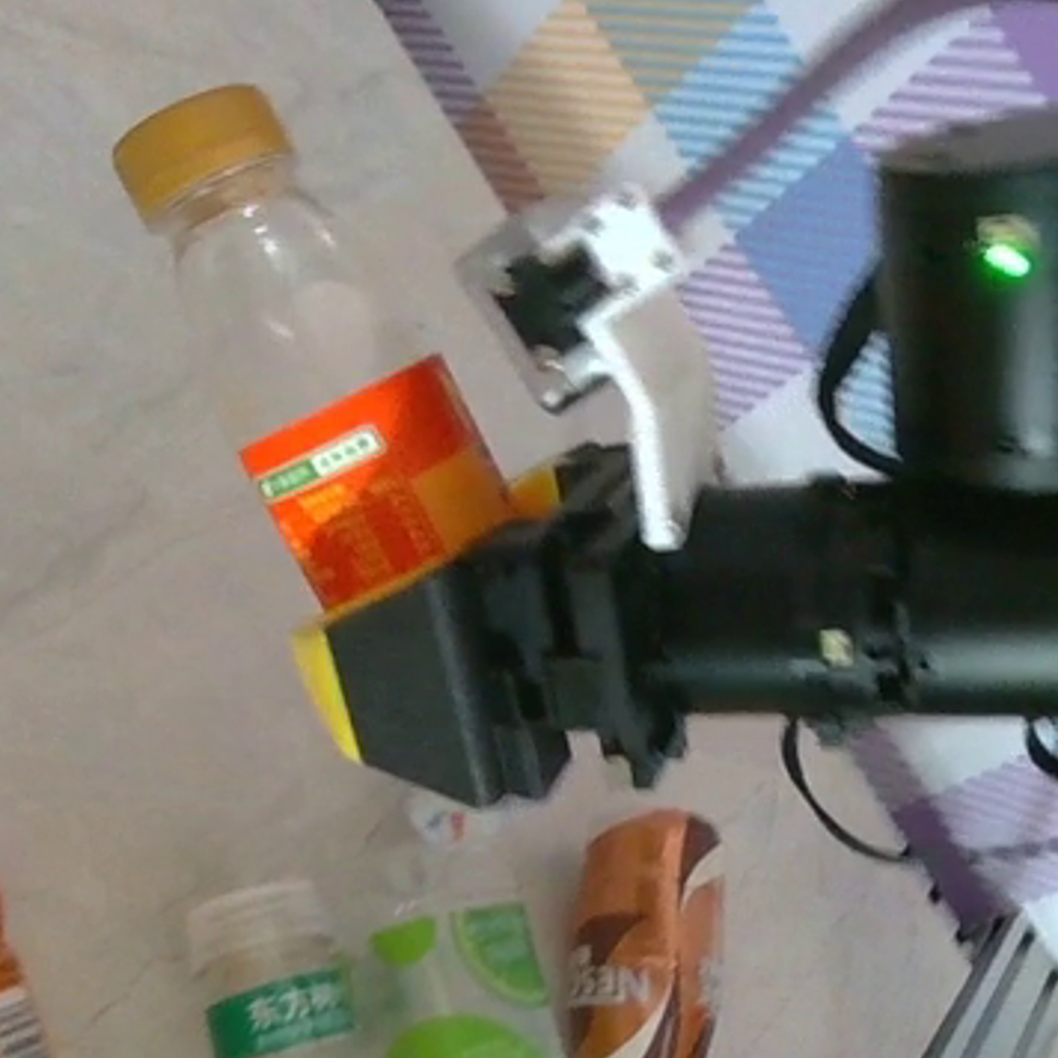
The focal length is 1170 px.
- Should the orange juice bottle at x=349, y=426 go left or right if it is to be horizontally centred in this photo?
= right
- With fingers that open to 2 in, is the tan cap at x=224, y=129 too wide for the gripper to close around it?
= no
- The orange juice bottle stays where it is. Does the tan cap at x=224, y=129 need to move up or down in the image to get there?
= down
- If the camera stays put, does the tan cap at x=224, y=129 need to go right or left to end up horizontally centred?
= right
